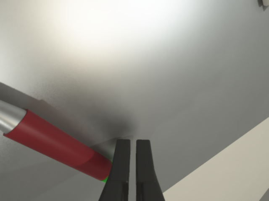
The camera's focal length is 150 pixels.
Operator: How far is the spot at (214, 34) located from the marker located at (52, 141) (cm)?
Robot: About 13.0 centimetres.
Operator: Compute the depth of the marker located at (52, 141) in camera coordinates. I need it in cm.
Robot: Around 8.0 centimetres.
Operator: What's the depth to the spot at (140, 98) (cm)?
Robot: It's 11.1 centimetres away.
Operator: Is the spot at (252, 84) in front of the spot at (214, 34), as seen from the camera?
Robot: No.
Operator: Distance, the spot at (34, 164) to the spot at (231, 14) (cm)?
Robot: Somewhere around 17.2 centimetres.
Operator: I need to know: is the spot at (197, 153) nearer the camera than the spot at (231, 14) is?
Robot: No.
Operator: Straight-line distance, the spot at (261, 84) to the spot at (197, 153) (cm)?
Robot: They're about 10.7 centimetres apart.
